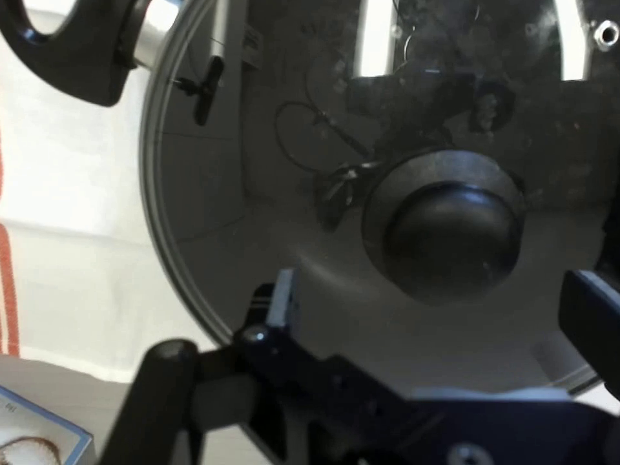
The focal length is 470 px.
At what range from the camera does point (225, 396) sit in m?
0.115

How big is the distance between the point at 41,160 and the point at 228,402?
31.7 centimetres

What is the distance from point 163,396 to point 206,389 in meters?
0.015

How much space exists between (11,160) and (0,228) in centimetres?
5.9

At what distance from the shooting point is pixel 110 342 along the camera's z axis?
414 mm

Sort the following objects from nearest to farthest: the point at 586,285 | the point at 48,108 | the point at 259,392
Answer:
the point at 259,392
the point at 586,285
the point at 48,108

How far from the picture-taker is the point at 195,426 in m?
0.107

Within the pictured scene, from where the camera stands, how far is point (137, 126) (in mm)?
341

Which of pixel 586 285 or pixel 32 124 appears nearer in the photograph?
pixel 586 285

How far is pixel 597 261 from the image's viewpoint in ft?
0.701

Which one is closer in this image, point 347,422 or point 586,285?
point 347,422

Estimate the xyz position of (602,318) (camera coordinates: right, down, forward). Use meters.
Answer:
(0.083, 0.024, 0.129)

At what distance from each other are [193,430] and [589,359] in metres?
0.114

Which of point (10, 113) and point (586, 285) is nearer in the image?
point (586, 285)

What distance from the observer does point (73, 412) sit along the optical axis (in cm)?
45.0

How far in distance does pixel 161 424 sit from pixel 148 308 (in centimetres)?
32.4

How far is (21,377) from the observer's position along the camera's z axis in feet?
1.449

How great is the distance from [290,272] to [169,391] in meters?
0.061

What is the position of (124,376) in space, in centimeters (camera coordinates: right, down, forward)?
(-16.1, 12.6, 42.6)

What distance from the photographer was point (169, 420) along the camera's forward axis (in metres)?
0.091

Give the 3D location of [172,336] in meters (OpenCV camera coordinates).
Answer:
(-0.114, 0.087, 0.403)

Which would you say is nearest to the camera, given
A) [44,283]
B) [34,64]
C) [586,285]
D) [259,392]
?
[259,392]

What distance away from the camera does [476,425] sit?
0.088 meters
